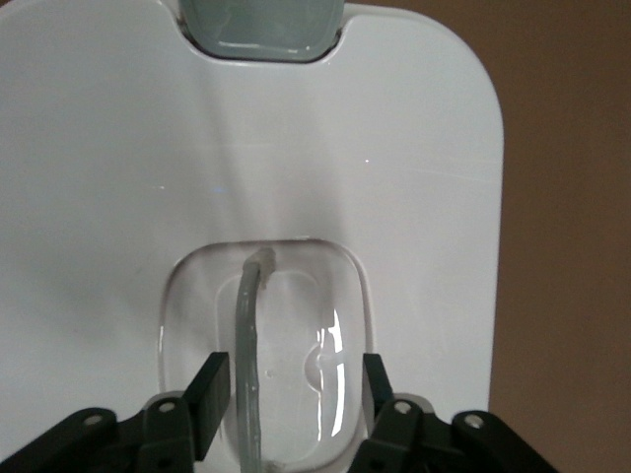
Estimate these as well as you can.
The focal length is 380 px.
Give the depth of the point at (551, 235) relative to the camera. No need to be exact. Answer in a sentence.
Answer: The camera is separated from the point at (551, 235) by 0.37 m.
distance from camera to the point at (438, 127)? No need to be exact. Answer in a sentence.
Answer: The picture puts the point at (438, 127) at a depth of 0.17 m.
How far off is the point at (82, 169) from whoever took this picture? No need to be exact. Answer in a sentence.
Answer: The point at (82, 169) has a depth from the camera of 0.15 m.
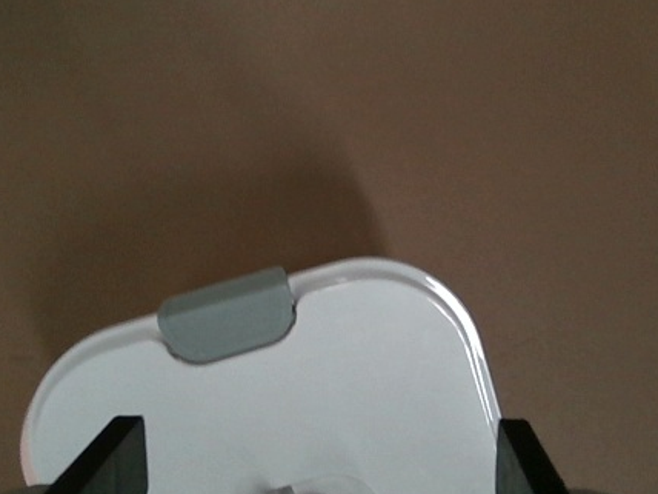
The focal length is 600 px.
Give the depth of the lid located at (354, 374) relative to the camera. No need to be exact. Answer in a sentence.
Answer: The camera is separated from the lid located at (354, 374) by 0.30 m.
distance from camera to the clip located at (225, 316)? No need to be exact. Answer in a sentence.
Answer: The picture puts the clip located at (225, 316) at a depth of 0.29 m.
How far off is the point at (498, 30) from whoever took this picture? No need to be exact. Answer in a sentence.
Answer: The point at (498, 30) has a depth from the camera of 0.43 m.
